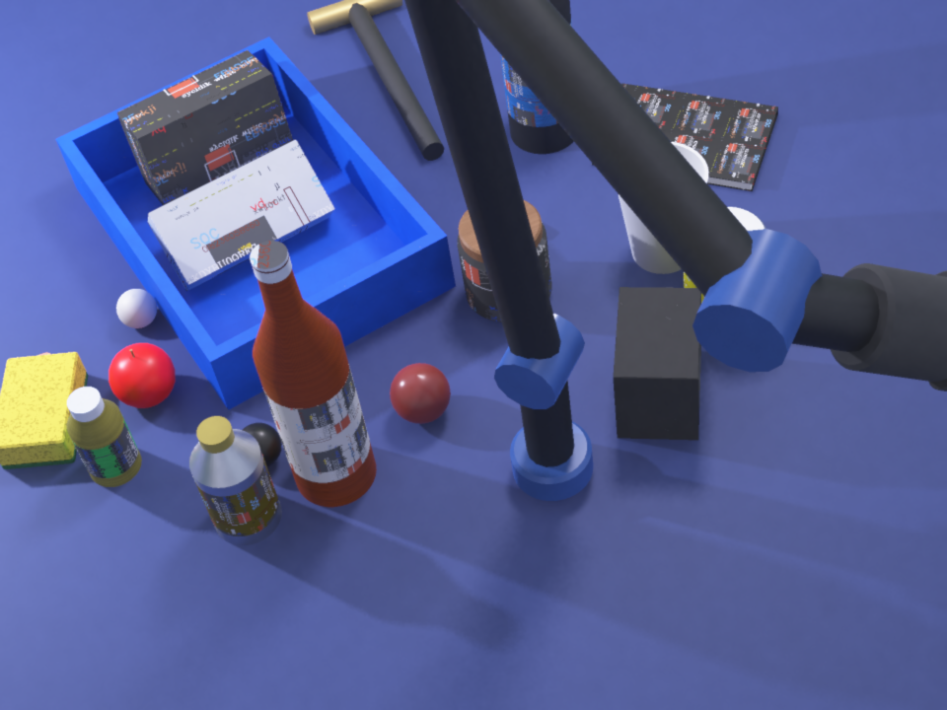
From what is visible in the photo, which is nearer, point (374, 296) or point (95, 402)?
point (95, 402)

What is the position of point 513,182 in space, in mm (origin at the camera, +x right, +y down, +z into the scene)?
(29, -127, 1181)

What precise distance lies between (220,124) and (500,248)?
1.903 feet

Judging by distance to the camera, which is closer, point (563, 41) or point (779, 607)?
point (563, 41)

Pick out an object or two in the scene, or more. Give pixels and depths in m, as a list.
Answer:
- sponge (38, 409): 1.530 m

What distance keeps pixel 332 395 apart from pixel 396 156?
468mm

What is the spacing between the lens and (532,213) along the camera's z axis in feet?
5.036

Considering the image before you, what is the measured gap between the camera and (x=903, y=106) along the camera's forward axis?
171.1cm

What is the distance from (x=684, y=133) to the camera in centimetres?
170.4

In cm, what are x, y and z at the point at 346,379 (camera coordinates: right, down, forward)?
(-10.8, 2.1, 136.5)

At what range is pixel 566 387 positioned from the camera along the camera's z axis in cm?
136.2

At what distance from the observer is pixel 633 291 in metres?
1.469

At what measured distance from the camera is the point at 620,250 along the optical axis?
1.626 m

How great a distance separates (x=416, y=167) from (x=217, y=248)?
9.60 inches

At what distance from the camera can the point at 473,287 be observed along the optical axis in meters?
1.554

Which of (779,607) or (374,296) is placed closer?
(779,607)

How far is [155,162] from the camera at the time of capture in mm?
1677

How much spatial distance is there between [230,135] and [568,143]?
1.185ft
